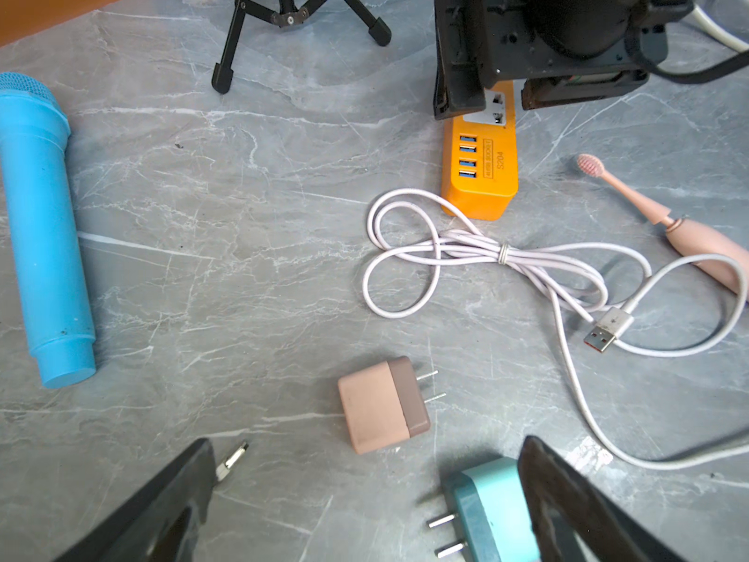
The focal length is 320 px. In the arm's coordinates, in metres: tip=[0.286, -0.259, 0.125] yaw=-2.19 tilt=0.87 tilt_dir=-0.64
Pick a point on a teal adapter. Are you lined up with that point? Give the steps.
Teal adapter: at (486, 488)
Where the gripper would land if lowered vertically: (365, 437)
Gap right in the picture ≈ 0.065 m
Gap up in the picture ≈ -0.024 m
Picture right, in the arm's axes = (cos(yaw), sin(yaw)) = (cos(-2.19), sin(-2.19)) = (-0.580, -0.814)
Picture up, in the arm's axes = (-sin(yaw), cos(yaw)) = (0.814, -0.580)
Move = gap right × picture right + gap up × picture up = 0.065 × (-0.580, -0.814) + (-0.024) × (0.814, -0.580) = (-0.057, -0.039) m
Target = tip + move = (0.286, -0.259) + (-0.057, -0.039) = (0.229, -0.298) m
Length of the move = √((-0.057)² + (-0.039)²) = 0.069 m
Lined up (within 0.02 m)? 0.069 ≥ 0.02, so no
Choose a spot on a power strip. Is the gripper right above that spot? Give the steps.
Power strip: at (479, 186)
Where the gripper would land if lowered vertically: (365, 437)
Gap right in the picture ≈ 0.082 m
Gap up in the picture ≈ 0.152 m
Picture right, in the arm's axes = (cos(yaw), sin(yaw)) = (cos(-2.19), sin(-2.19)) = (-0.580, -0.814)
Picture up, in the arm's axes = (-sin(yaw), cos(yaw)) = (0.814, -0.580)
Move = gap right × picture right + gap up × picture up = 0.082 × (-0.580, -0.814) + 0.152 × (0.814, -0.580) = (0.076, -0.155) m
Target = tip + move = (0.286, -0.259) + (0.076, -0.155) = (0.362, -0.414) m
Length of the move = √(0.076² + (-0.155)²) = 0.173 m
Lined up (within 0.02 m)? 0.173 ≥ 0.02, so no
